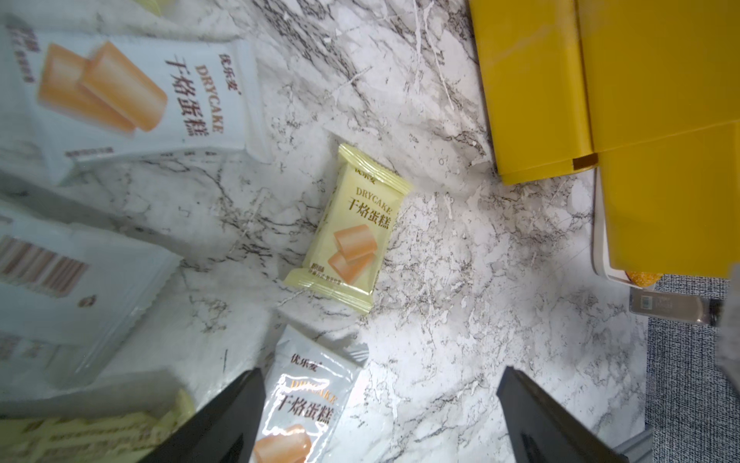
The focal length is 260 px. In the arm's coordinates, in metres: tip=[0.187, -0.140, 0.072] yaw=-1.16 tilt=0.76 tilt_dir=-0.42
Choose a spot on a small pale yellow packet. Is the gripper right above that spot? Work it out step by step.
Small pale yellow packet: at (351, 228)
Spot straight below the gripper: (313, 331)
Offset right in the image ≈ 0.015 m
Offset up in the image ≈ 0.055 m
Image right, in the arm's axes = (cos(yaw), sin(yaw)) = (cos(-1.16), sin(-1.16)) = (0.399, -0.917)
Image up, in the arm's axes = (-sin(yaw), cos(yaw)) = (0.917, 0.399)
Move = offset right × image right + offset up × image up = 0.015 × (0.399, -0.917) + 0.055 × (0.917, 0.399) = (0.056, 0.008) m
New position = tip + move = (0.187, -0.140) + (0.056, 0.008) = (0.243, -0.132) m
Length of the move = √(0.056² + 0.008²) = 0.057 m
Lined up (within 0.02 m)? 0.057 ≥ 0.02, so no
